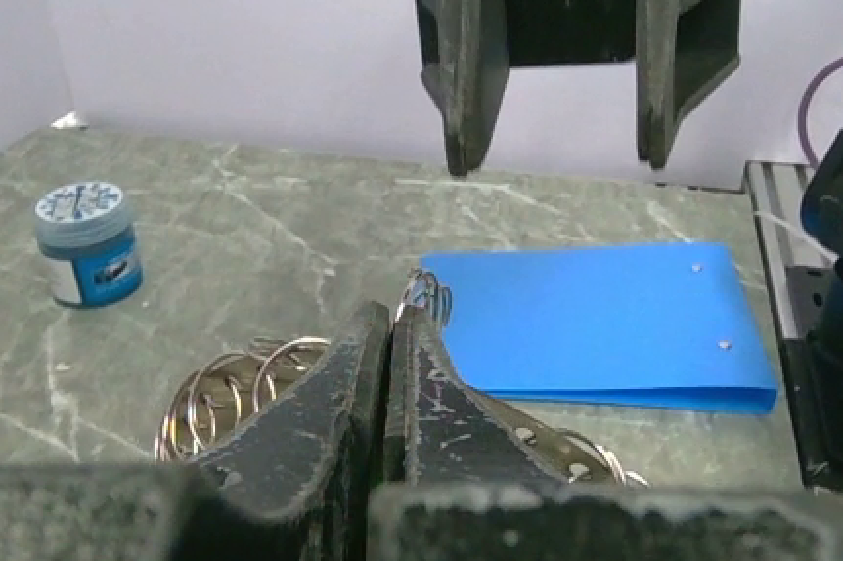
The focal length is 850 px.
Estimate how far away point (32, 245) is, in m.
0.673
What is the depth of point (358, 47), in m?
0.818
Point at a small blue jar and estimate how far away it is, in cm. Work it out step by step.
Pixel: (85, 215)
Endpoints: (77, 185), (98, 306)
Apparent size = sqrt((98 - 77)^2 + (306 - 185)^2) = 123 px
True size ≈ 8.7 cm
Depth = focal length * true size / apparent size = 850 * 8.7 / 123 = 60.1 cm
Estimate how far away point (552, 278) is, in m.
0.611
